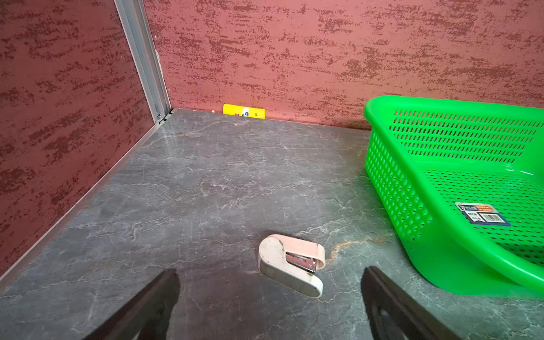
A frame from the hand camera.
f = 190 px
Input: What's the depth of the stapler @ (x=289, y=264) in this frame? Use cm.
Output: about 17.4 cm
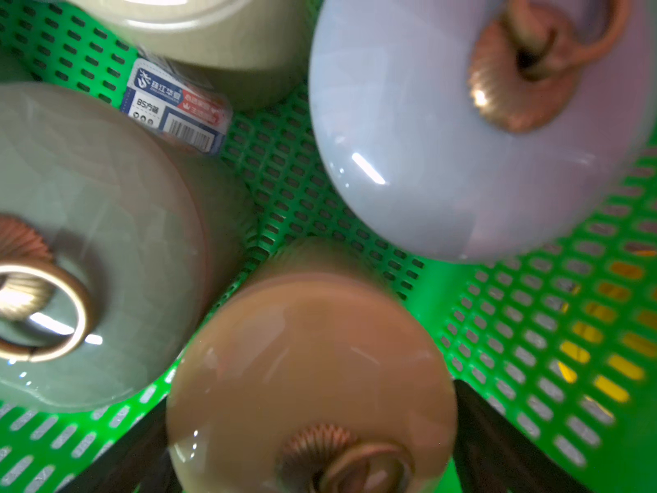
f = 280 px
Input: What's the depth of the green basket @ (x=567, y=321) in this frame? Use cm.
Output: about 10.2 cm
